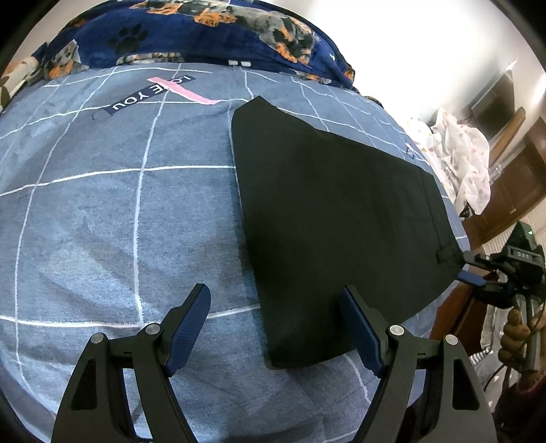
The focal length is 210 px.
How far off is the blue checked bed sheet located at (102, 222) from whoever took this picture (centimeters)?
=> 11.6 centimeters.
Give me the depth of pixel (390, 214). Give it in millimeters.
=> 195 millimeters.
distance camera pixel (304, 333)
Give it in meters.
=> 0.118 meters.
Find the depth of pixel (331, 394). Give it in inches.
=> 4.2 inches.
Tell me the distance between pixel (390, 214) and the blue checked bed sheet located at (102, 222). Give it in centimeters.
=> 26.0 centimeters.
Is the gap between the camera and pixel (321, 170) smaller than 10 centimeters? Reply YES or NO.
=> NO.
